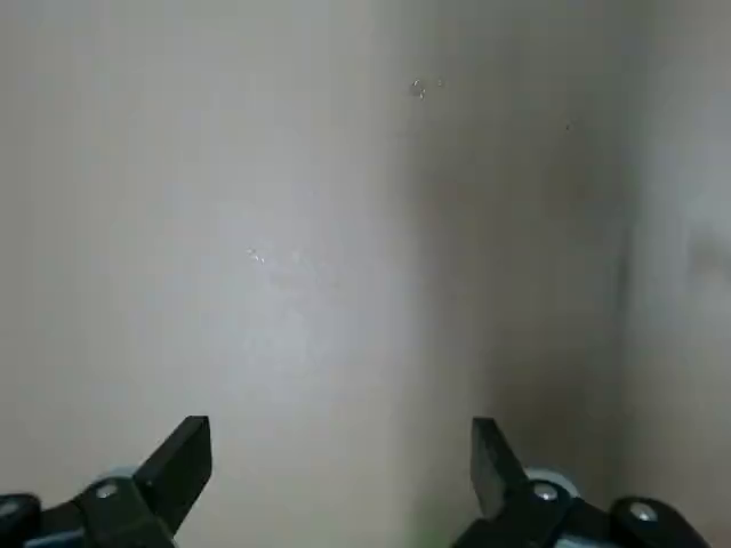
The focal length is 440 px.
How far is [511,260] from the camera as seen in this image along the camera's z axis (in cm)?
54.1

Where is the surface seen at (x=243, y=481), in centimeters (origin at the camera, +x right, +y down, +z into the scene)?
(-17.0, 27.7, 60.7)

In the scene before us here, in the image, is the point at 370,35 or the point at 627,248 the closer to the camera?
the point at 370,35

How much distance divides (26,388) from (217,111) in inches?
17.33

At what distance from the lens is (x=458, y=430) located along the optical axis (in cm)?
59.0

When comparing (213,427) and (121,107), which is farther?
(213,427)

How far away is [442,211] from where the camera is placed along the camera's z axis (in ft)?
1.732

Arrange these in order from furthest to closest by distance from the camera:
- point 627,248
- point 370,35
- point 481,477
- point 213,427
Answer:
1. point 213,427
2. point 627,248
3. point 370,35
4. point 481,477

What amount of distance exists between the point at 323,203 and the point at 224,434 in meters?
0.336

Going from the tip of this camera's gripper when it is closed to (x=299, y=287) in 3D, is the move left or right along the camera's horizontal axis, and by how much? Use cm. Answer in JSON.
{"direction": "left", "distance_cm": 7.5}

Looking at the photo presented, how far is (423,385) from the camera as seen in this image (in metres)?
0.576

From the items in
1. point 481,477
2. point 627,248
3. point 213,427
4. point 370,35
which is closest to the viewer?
point 481,477

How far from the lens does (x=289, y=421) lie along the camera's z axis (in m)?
0.588

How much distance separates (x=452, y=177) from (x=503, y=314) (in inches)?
7.15

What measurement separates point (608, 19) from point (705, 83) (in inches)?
5.30

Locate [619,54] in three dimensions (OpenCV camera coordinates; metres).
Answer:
(0.282, -0.253, 0.490)

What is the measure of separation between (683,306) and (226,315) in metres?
0.576

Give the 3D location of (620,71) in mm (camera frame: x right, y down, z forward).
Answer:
(285, -236, 494)

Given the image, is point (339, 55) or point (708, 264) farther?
point (708, 264)

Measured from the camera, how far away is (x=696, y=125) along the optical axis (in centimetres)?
50.7

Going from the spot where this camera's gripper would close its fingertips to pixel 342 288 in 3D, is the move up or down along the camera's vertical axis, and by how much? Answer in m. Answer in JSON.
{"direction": "up", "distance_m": 0.041}

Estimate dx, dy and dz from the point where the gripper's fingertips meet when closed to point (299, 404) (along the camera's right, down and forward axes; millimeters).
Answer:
(-81, 113, 426)

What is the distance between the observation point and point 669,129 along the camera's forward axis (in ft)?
1.666

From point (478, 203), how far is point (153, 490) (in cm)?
47.8

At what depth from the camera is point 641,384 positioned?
0.578 metres

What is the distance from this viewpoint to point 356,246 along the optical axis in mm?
537

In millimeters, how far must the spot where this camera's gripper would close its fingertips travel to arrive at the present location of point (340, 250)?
392
